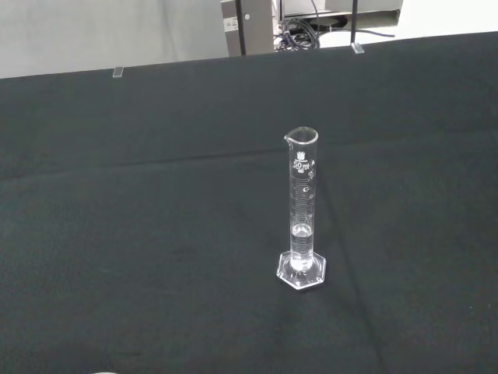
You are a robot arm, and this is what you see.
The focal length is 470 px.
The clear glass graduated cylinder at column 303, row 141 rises 19.7 centimetres from the table.
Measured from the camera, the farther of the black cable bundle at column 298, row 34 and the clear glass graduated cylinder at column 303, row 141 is the black cable bundle.
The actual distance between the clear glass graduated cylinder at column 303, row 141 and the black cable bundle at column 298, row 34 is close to 231.2 centimetres.
